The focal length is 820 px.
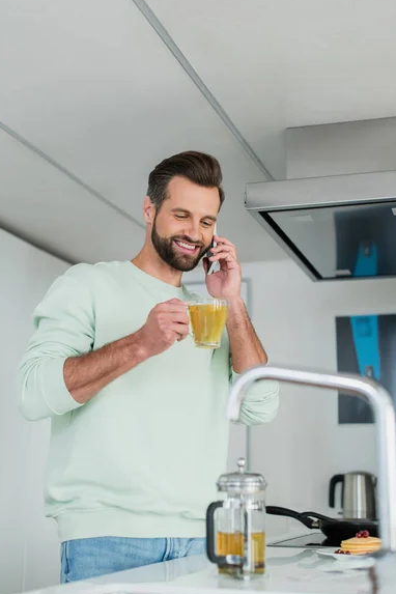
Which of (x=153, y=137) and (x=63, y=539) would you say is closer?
(x=63, y=539)

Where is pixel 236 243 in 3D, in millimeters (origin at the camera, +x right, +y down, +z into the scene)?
(181, -251, 3808)

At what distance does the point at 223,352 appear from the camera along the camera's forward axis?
1.90 metres

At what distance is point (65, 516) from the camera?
1605mm

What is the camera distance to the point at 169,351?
1794 millimetres

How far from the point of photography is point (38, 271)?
12.3ft

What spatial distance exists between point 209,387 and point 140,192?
1447 millimetres

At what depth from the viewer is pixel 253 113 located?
243 cm

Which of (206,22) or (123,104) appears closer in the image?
(206,22)

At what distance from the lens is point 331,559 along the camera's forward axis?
1673 millimetres

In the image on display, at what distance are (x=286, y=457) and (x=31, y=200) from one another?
1709 millimetres

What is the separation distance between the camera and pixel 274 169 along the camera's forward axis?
2.87 m

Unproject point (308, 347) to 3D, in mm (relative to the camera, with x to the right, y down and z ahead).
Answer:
(532, 245, 3941)

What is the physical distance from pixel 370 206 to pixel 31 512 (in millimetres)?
2114

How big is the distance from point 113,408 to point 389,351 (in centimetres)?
235

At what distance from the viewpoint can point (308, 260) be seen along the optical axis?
2948 millimetres

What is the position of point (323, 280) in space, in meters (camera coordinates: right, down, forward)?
(0.50, -0.07, 3.28)

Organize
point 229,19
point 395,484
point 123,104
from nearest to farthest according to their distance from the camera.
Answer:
1. point 395,484
2. point 229,19
3. point 123,104

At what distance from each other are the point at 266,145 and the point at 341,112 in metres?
0.33

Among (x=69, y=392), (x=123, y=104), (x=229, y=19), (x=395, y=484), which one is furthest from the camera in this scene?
(x=123, y=104)

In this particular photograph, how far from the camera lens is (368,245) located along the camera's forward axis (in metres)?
2.70

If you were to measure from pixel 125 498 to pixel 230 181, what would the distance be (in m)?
1.64

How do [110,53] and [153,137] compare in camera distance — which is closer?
[110,53]
